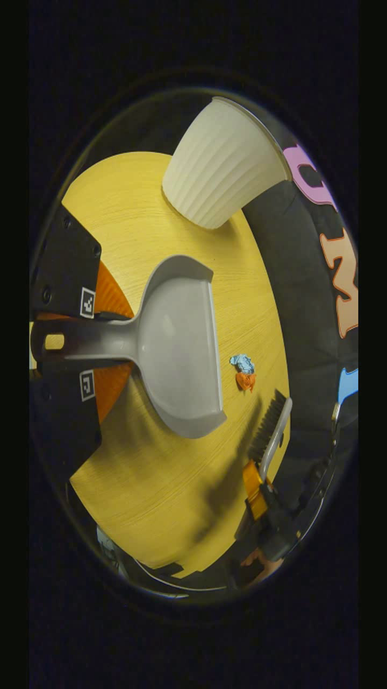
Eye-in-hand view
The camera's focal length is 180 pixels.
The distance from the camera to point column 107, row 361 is 94 millimeters.
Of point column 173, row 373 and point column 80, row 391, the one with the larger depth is point column 173, row 373.
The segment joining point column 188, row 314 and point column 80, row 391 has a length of 164 millimeters.
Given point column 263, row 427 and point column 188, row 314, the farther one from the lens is point column 263, row 427.
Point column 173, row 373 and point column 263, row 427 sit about 204 millimeters from each other.
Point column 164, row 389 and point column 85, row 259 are 145 millimeters apart.
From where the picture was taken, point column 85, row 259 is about 62 millimeters away.
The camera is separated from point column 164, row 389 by 171 millimeters.
